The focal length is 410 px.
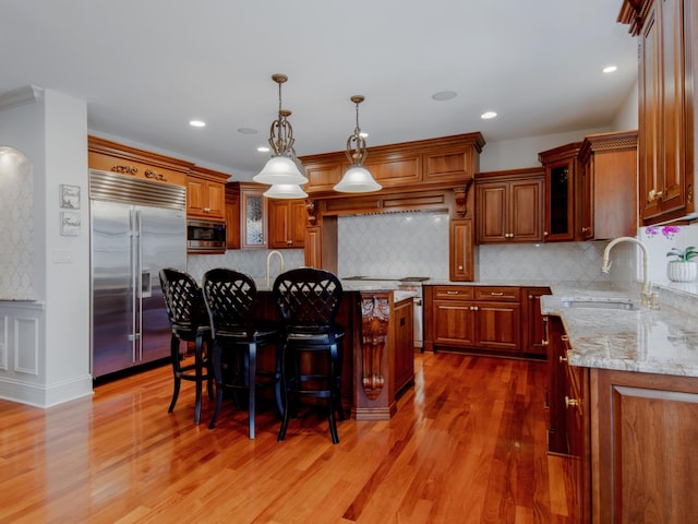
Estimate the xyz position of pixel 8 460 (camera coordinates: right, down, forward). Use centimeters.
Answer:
(-200, 116, 239)

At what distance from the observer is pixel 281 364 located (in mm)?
2801

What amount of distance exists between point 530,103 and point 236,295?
3.23m

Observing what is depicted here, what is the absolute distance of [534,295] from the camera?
4461 millimetres

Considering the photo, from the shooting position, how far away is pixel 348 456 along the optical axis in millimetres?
2402

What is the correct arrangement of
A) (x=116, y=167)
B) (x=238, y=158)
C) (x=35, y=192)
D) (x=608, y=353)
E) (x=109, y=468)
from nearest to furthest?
(x=608, y=353) < (x=109, y=468) < (x=35, y=192) < (x=116, y=167) < (x=238, y=158)

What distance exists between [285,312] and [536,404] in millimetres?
2106

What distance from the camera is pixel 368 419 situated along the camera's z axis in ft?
9.66

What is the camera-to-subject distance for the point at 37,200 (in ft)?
11.1

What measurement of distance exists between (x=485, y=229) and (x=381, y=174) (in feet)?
4.84

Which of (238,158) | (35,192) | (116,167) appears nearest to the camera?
(35,192)

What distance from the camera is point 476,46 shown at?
2805mm

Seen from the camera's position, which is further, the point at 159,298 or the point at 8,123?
the point at 159,298

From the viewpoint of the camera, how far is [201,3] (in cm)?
231

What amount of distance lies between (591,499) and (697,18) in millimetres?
1574

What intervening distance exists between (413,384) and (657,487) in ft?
8.57

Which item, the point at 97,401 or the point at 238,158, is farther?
the point at 238,158

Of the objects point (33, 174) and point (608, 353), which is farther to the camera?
point (33, 174)

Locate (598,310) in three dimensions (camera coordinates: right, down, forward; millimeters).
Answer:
(1383, 269, 2256)

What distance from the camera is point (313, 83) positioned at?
3342 mm

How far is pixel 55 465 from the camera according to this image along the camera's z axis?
2320 millimetres

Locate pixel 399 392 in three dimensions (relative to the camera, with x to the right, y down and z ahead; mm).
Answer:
(427, 1097, 3422)

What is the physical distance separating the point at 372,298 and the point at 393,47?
1.74 metres
